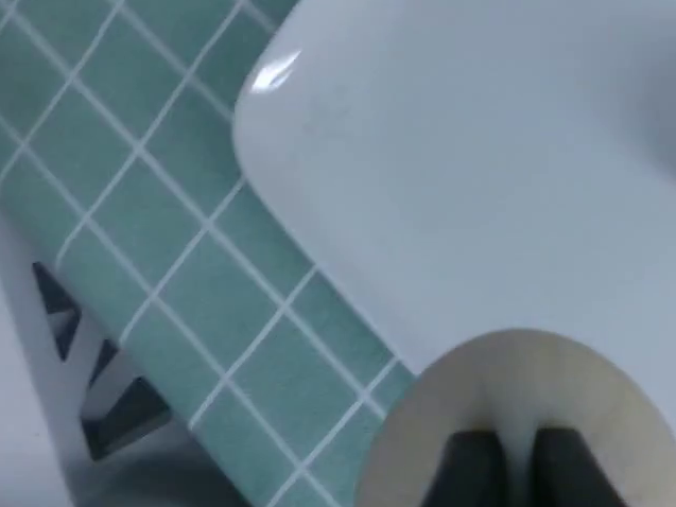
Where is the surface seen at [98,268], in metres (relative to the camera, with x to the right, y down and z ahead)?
(-0.102, 0.007, 0.435)

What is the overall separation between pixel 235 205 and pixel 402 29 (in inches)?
3.89

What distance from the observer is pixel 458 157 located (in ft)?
1.172

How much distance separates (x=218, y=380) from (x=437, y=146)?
12.9 cm

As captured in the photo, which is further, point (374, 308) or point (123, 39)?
point (123, 39)

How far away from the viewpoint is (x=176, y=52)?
415 millimetres

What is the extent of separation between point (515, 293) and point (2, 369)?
319 millimetres

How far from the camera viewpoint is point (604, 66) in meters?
0.326

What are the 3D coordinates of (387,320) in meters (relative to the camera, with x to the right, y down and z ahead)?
(0.018, 0.025, 0.350)

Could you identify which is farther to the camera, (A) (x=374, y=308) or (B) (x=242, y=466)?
(B) (x=242, y=466)

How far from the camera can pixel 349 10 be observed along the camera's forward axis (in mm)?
353

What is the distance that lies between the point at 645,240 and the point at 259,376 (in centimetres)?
16.1

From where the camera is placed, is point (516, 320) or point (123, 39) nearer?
point (516, 320)

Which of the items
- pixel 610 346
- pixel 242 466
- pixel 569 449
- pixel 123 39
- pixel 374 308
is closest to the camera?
pixel 569 449

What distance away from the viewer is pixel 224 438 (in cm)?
39.5

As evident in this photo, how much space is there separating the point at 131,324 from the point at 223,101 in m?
0.102

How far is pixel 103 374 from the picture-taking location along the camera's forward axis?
57.2cm

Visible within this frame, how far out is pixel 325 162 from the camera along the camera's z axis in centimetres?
36.8

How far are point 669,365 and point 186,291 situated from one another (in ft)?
0.654

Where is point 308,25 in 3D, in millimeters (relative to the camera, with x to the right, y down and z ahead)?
(-10, -82, 353)

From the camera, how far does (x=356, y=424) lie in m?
0.362

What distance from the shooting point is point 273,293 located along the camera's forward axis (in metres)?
0.385

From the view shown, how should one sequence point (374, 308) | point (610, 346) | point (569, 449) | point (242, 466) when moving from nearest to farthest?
point (569, 449)
point (610, 346)
point (374, 308)
point (242, 466)
